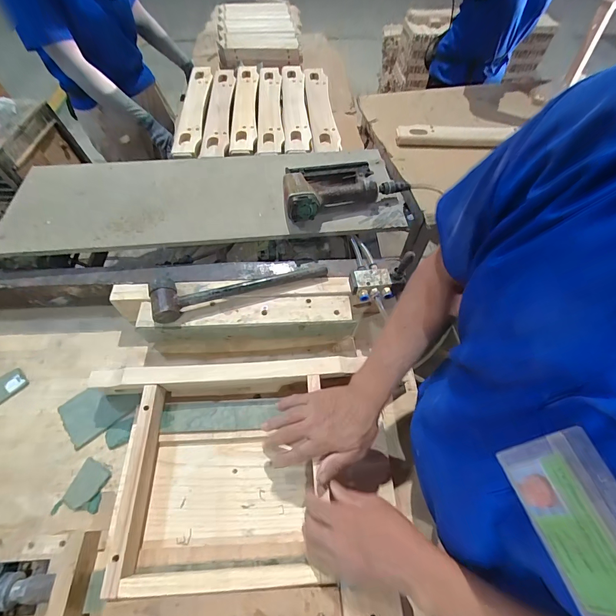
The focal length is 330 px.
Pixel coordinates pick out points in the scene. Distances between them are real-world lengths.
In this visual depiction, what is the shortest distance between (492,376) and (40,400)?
0.725 metres

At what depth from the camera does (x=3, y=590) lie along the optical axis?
0.417 meters

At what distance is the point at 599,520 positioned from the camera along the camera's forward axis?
0.638 ft

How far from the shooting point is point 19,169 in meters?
1.472

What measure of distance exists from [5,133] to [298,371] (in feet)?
5.708

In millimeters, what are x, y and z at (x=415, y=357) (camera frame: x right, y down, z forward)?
(152, 70, 476)

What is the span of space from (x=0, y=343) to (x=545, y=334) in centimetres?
88.7

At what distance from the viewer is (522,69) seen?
208.1 cm

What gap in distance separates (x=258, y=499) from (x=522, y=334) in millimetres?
452

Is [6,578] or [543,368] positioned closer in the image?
[543,368]

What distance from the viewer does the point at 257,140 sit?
897 millimetres

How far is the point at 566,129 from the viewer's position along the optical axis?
232 millimetres

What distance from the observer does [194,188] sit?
0.723 metres

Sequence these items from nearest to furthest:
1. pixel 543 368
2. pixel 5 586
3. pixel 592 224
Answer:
pixel 592 224, pixel 543 368, pixel 5 586

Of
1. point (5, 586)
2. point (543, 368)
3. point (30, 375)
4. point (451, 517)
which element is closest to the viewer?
point (543, 368)

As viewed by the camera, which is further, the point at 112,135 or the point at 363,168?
the point at 112,135

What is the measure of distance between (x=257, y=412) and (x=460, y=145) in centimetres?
101.9

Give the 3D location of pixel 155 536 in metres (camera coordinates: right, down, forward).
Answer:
(-0.222, 0.333, 0.488)

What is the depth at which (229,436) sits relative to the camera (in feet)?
1.832

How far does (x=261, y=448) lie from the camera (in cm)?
55.4

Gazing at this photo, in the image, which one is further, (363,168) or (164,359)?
(363,168)

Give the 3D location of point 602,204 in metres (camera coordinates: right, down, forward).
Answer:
(0.177, -0.063, 0.202)

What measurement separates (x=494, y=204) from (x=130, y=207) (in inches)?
27.78
